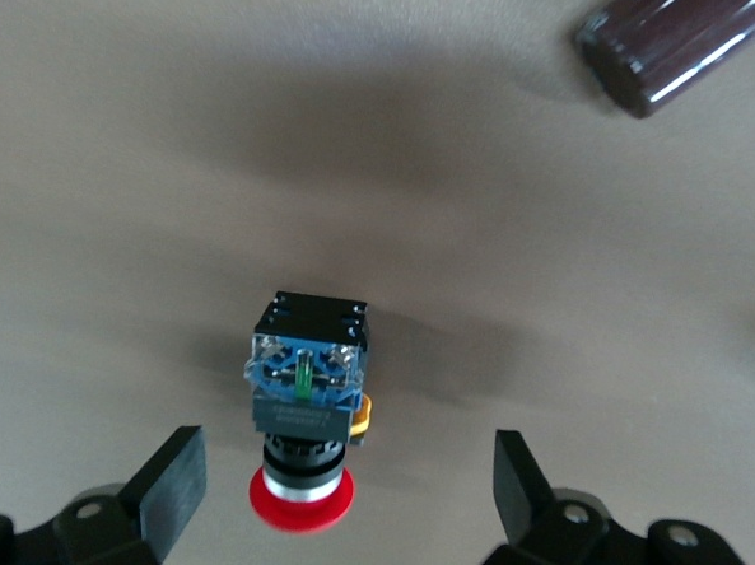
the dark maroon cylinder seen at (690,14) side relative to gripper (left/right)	Right.
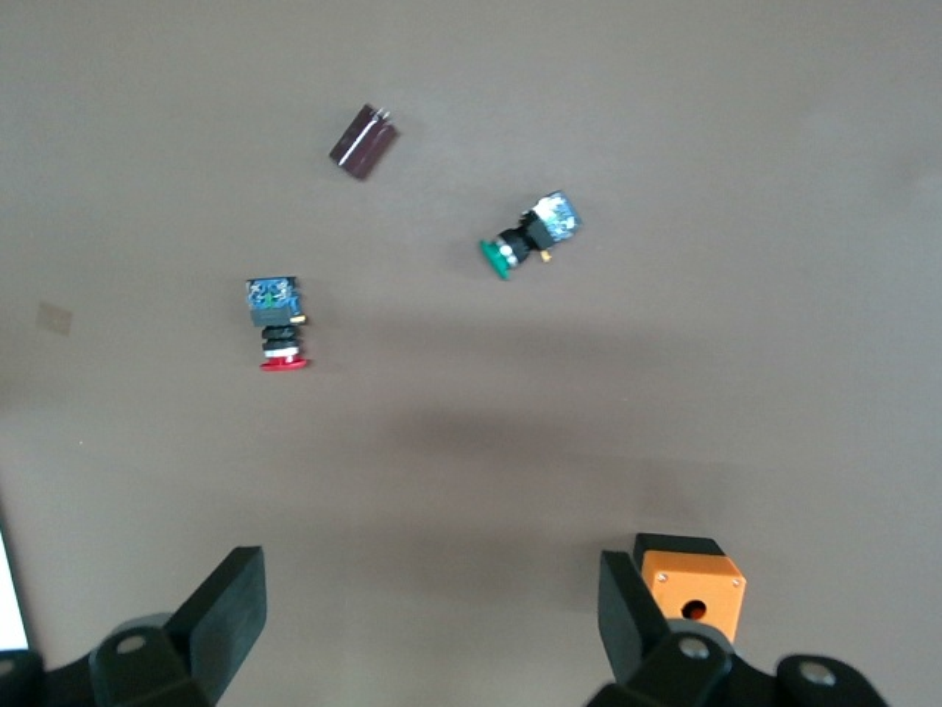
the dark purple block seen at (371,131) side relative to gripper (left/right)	Left.
